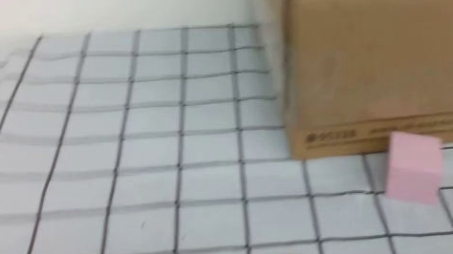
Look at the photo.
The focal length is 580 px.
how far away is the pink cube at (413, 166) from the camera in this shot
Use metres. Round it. about 0.41 metres
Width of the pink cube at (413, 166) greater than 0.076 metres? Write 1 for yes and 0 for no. 0
